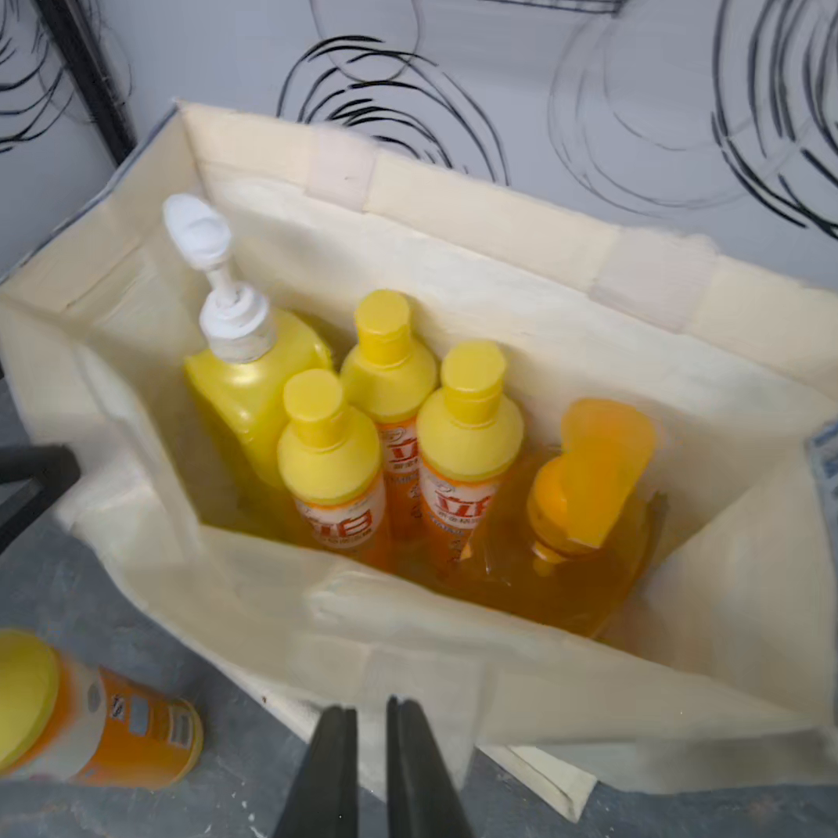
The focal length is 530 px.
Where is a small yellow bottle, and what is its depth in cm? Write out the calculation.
Position in the image: (331, 444)
Opposite edges: (282, 478), (382, 466)
Size in pixels = √((382 - 282)² + (478 - 466)²) = 101 px
Actual size ≈ 5.0 cm
Distance = focal length · actual size / size in pixels = 530 · 5.0 / 101 = 26.2 cm
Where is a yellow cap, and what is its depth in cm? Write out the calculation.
Position in the image: (472, 363)
Opposite edges: (442, 383), (503, 383)
Size in pixels = 503 - 442 = 61 px
Actual size ≈ 2.6 cm
Distance = focal length · actual size / size in pixels = 530 · 2.6 / 61 = 22.6 cm
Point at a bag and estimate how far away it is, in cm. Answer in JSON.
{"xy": [91, 354], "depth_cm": 25.9}
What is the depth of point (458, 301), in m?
0.26
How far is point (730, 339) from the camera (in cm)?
20.5
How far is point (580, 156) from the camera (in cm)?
50.5
